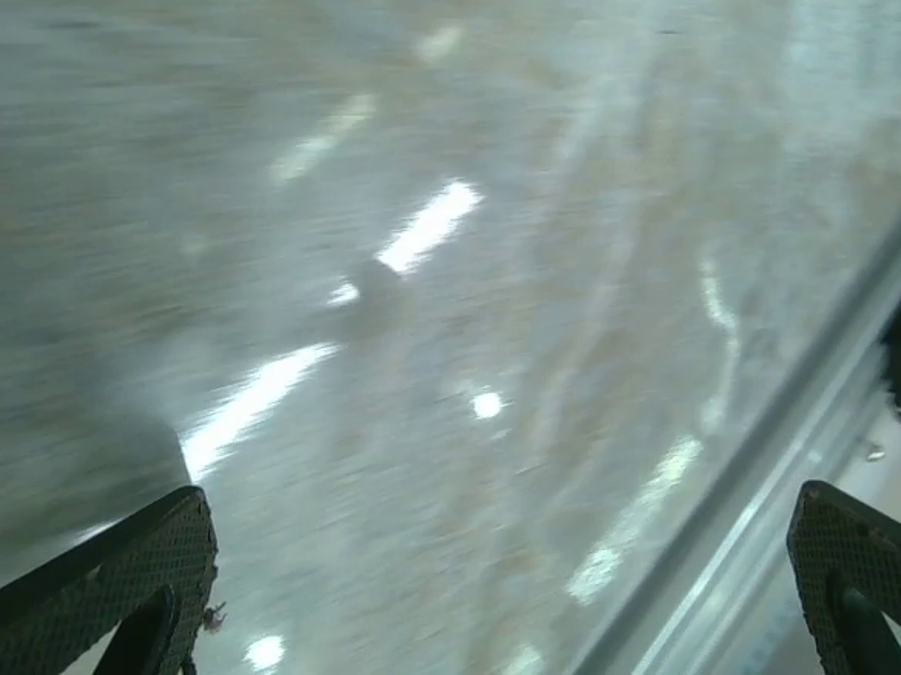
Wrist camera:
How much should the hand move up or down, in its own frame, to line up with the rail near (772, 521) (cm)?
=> down by 12.0 cm
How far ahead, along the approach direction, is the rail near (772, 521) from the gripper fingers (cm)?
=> 11.6 cm
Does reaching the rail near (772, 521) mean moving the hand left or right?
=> right
